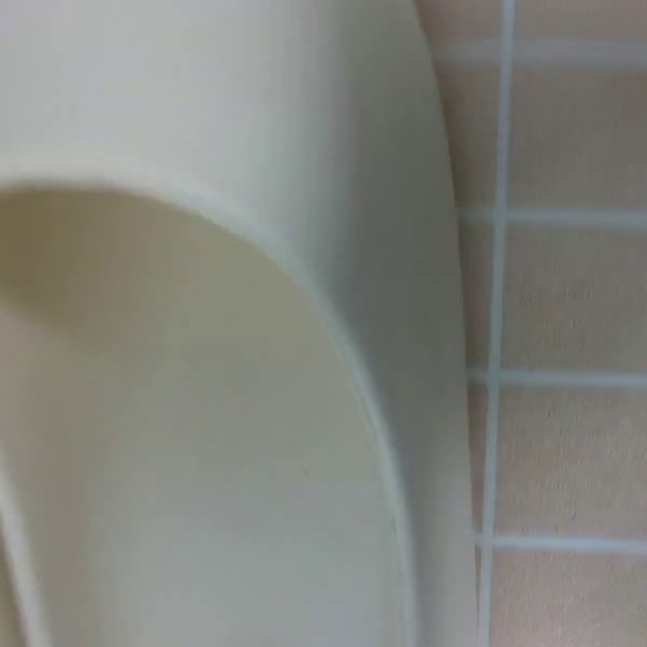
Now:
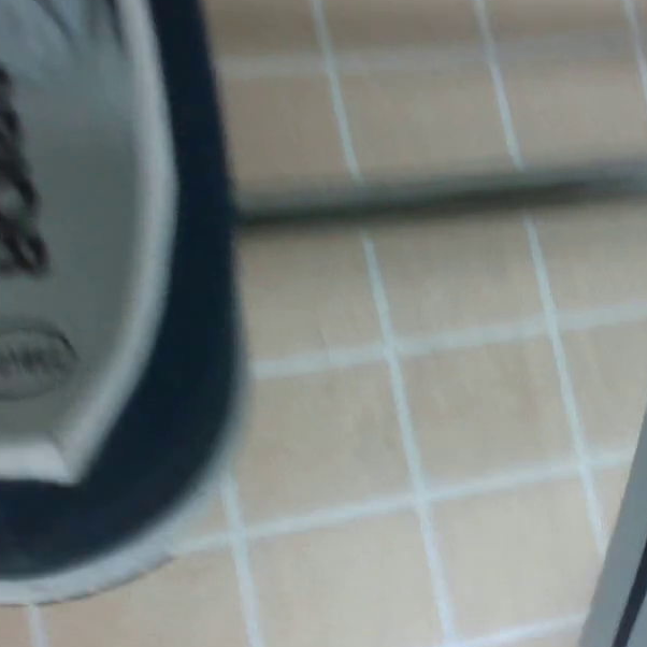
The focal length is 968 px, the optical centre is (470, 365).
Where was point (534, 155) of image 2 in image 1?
out of view
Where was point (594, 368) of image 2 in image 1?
out of view
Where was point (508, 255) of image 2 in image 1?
out of view
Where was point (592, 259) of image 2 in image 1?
out of view
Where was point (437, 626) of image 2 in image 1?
out of view
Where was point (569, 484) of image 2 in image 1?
out of view
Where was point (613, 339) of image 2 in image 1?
out of view
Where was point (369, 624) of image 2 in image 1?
out of view
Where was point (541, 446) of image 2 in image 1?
out of view
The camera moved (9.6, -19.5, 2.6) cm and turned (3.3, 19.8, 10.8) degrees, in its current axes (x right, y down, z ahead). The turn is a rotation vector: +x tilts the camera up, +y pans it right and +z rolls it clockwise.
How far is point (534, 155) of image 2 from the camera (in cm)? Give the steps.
In image 1: out of view, so can't triangulate
Depth by eye ≈ 29.7 cm
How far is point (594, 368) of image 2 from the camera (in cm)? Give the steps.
In image 1: out of view, so can't triangulate
Depth by eye ≈ 28.8 cm
